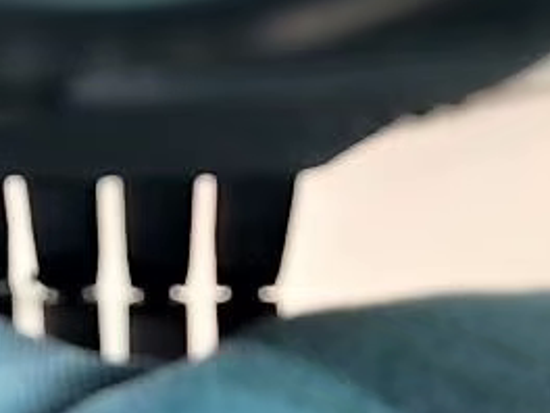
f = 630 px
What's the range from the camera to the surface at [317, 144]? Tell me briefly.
8.0 cm, roughly.
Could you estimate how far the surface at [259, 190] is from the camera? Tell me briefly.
11.7 cm from the camera.
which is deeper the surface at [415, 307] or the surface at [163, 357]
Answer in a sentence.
The surface at [163, 357], it's more distant.
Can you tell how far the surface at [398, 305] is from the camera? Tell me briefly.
Looks like 10.8 cm.
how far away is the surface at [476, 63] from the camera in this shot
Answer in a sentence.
It's roughly 6.8 cm from the lens.
